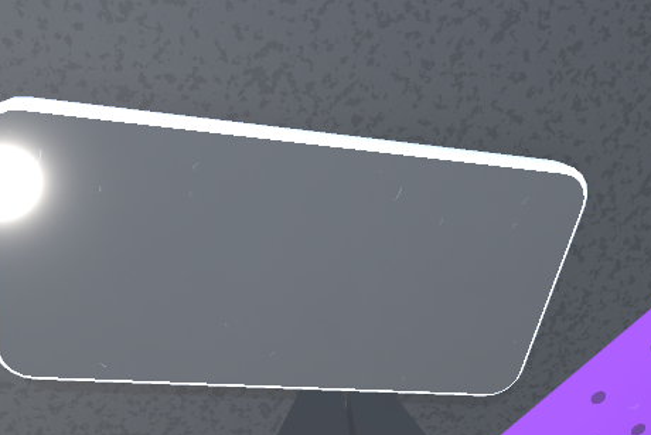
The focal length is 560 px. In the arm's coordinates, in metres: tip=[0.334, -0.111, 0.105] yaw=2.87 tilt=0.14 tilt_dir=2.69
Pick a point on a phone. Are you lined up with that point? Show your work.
Phone: pixel (262, 252)
Going straight down, the gripper lands at: (286, 253)
Error right in the image ≈ -0.007 m
Error up in the image ≈ 0.001 m
Image right, in the arm's axes = (cos(yaw), sin(yaw)) = (cos(2.87), sin(2.87)) = (-0.963, 0.268)
Image up, in the arm's axes = (-sin(yaw), cos(yaw)) = (-0.268, -0.963)
Move = error right · image right + error up · image up = -0.007 · (-0.963, 0.268) + 0.001 · (-0.268, -0.963) = (0.006, -0.003) m
Goal = tip + move = (0.334, -0.111) + (0.006, -0.003) = (0.340, -0.114) m
Distance to move = √(0.006² + (-0.003)²) = 0.007 m
Lined up (within 0.02 m)? 0.007 < 0.02, so yes
